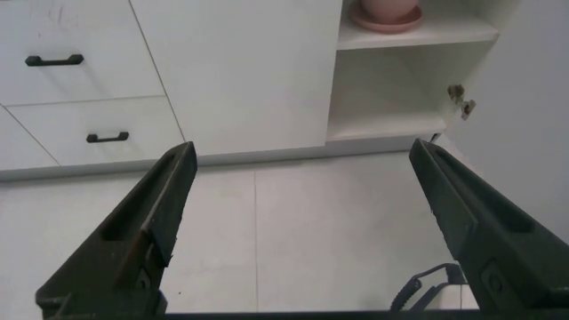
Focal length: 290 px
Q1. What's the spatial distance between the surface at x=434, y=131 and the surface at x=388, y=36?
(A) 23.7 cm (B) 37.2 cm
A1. B

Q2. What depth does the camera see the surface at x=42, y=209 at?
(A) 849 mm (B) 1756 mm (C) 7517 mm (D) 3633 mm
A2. A

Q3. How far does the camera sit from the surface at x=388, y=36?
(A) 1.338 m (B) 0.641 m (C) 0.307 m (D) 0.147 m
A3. B

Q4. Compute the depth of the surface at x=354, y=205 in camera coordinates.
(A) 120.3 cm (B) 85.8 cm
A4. B

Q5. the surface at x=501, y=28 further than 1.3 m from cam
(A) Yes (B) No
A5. B

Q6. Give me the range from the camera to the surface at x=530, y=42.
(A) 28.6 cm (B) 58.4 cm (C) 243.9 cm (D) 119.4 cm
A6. B

